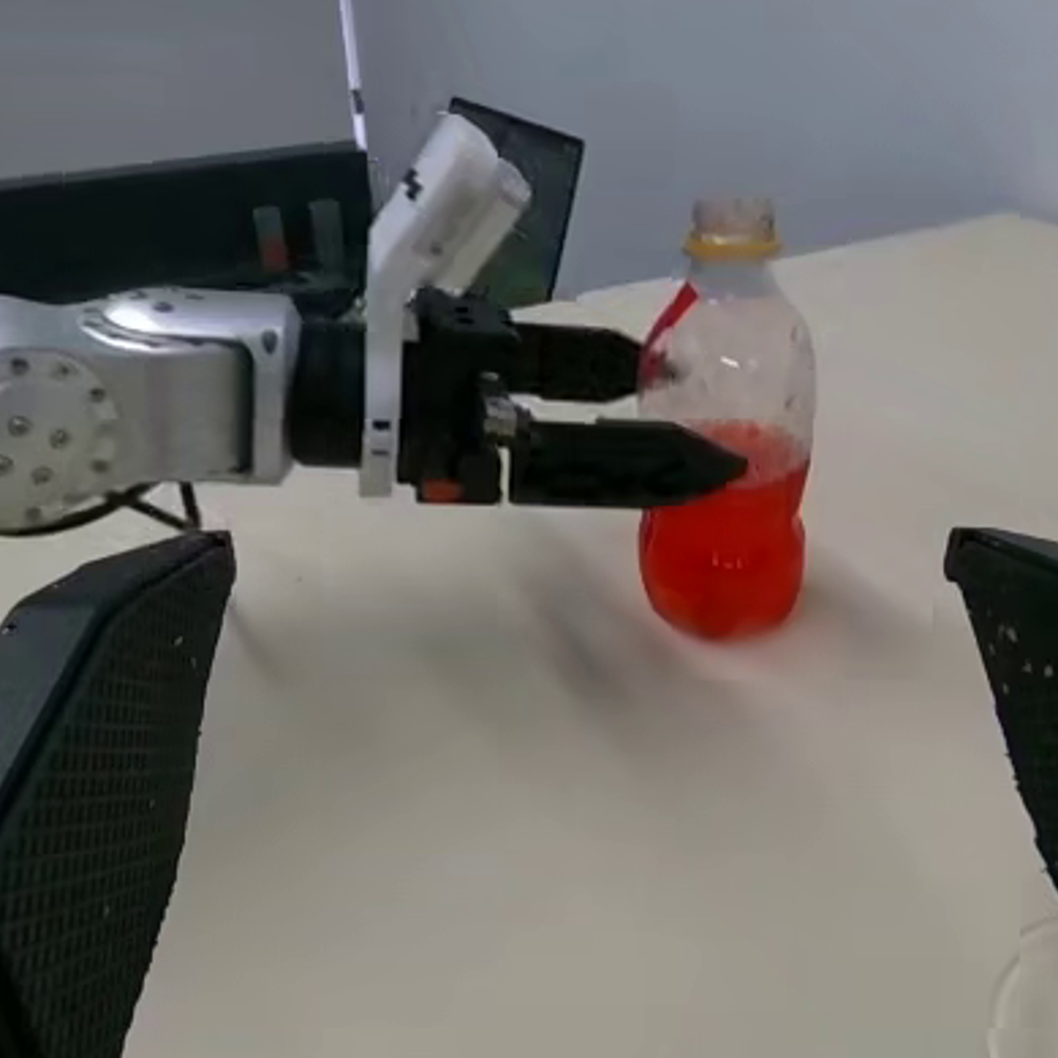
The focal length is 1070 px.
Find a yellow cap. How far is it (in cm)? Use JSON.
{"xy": [730, 229], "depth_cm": 32.5}
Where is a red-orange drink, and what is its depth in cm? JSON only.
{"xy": [724, 556], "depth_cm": 36.3}
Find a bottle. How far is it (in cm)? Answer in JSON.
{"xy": [730, 368], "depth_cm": 33.7}
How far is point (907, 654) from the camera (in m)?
0.355
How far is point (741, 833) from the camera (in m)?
0.296
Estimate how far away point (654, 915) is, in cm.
27.4
